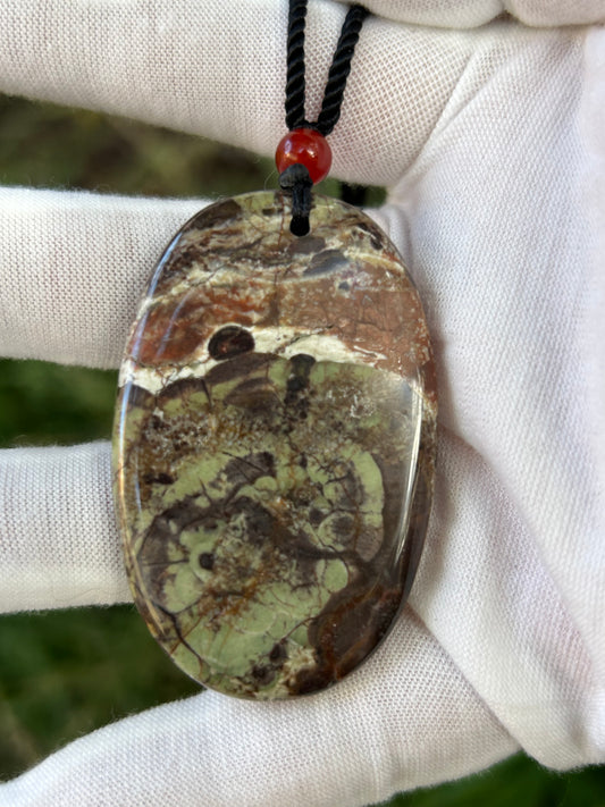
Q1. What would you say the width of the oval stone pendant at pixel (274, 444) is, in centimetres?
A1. approx. 3.7 cm

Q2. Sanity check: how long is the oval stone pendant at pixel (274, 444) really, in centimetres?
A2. approx. 5.8 cm

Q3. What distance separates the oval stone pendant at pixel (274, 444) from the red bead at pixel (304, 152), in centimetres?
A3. approx. 3.6 cm

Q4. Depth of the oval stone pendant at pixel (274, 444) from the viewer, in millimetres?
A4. approx. 131 mm

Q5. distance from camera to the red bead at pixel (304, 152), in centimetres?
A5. approx. 13.6 cm

